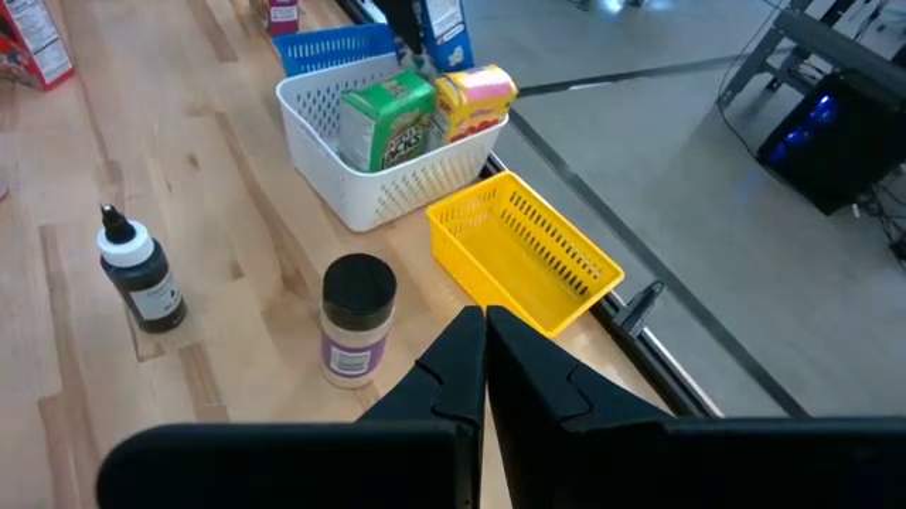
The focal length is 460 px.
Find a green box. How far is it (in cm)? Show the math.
Position in the image: (385, 120)
Endpoints: (339, 141), (435, 103)
Apparent size = sqrt((435 - 339)**2 + (141 - 103)**2) = 103 px
Actual size ~ 9.2 cm
Distance = focal length * actual size / apparent size = 460 * 9.2 / 103 = 41.1 cm
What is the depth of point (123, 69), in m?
0.52
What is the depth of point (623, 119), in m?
2.25
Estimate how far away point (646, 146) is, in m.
2.14
